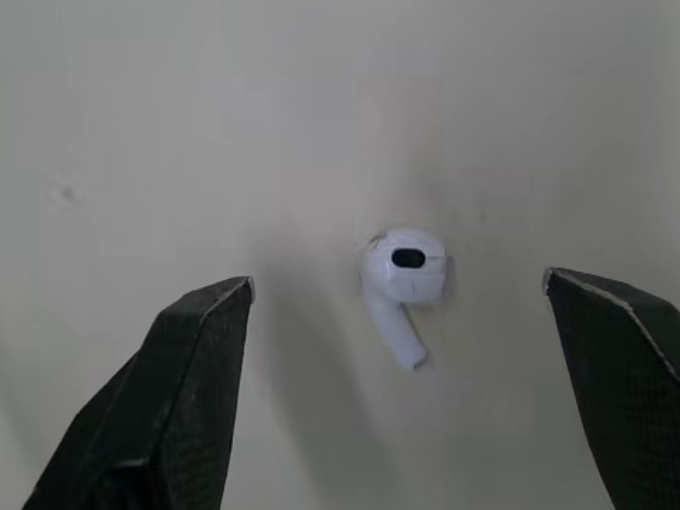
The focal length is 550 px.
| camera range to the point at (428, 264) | 108 millimetres |
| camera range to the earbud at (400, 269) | 108 millimetres |
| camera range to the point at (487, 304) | 111 millimetres |
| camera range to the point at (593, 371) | 81 millimetres |
